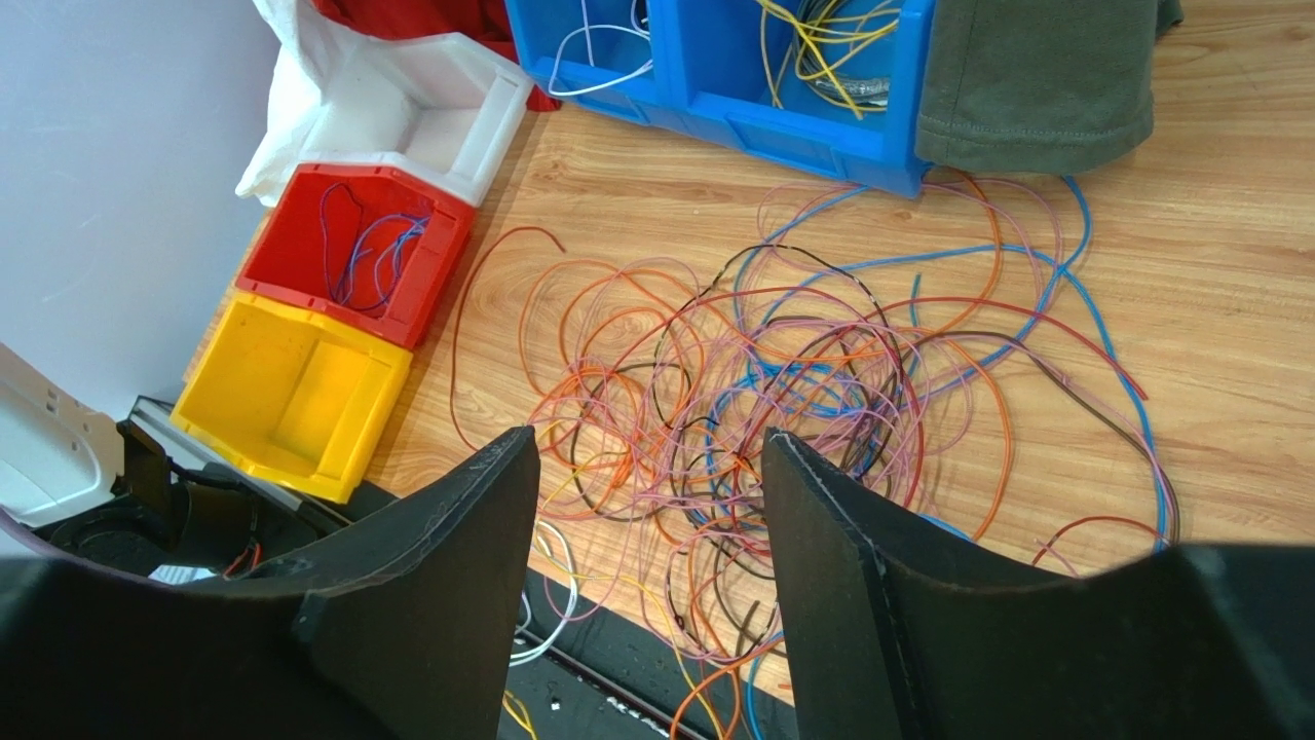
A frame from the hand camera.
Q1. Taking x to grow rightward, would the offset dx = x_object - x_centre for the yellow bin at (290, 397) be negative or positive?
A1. Negative

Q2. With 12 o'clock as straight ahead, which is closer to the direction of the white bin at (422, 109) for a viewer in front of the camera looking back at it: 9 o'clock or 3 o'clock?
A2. 3 o'clock

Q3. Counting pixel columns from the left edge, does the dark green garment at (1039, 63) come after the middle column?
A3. Yes

